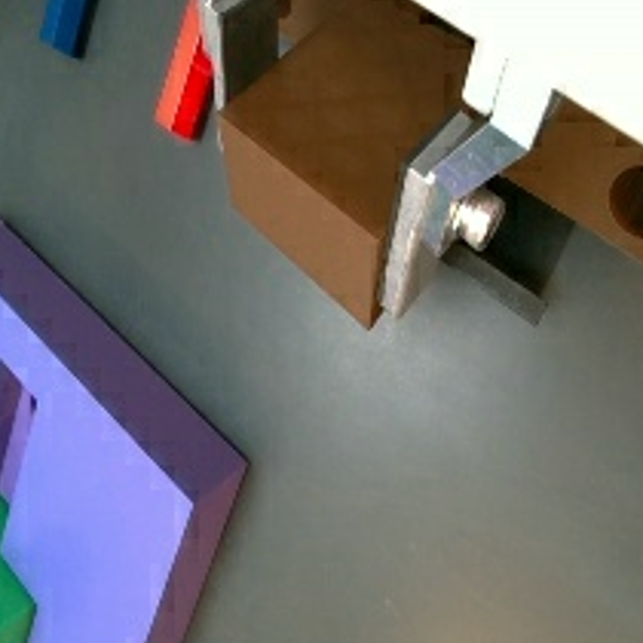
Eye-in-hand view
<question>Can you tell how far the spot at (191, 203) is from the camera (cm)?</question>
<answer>Approximately 26.2 centimetres</answer>
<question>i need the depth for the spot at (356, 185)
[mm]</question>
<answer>Approximately 137 millimetres</answer>
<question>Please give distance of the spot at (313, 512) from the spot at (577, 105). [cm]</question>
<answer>Approximately 17.7 centimetres</answer>
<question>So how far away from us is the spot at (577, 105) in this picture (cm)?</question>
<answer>Approximately 14.6 centimetres</answer>
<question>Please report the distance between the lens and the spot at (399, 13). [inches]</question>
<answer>Approximately 7.1 inches</answer>
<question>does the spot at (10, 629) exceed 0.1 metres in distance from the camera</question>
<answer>Yep</answer>
